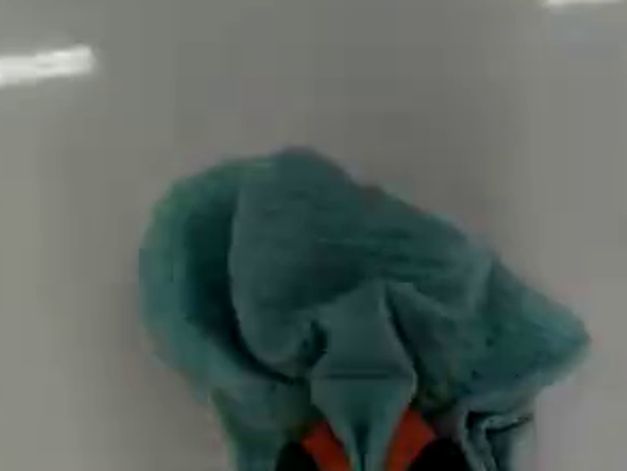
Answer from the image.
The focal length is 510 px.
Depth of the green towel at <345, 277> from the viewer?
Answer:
178mm
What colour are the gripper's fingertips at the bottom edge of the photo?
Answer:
Orange-red
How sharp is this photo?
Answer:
It is blurry, with soft edges and little fine detail.
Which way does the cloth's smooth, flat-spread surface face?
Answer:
It isn't flat; it's crumpled.
